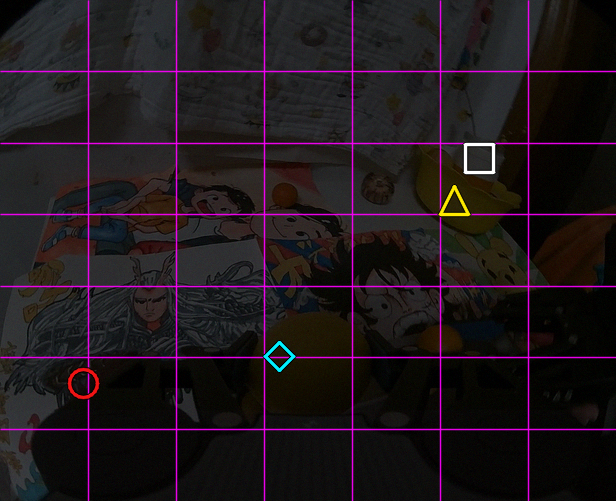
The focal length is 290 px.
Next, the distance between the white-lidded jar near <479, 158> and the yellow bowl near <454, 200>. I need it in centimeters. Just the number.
8.7
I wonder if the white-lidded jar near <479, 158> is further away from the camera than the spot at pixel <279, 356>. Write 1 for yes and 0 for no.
1
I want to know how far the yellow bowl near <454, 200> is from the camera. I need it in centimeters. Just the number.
40.6
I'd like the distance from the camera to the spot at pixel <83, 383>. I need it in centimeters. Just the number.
12.9
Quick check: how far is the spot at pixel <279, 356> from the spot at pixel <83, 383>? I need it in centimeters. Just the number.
14.1
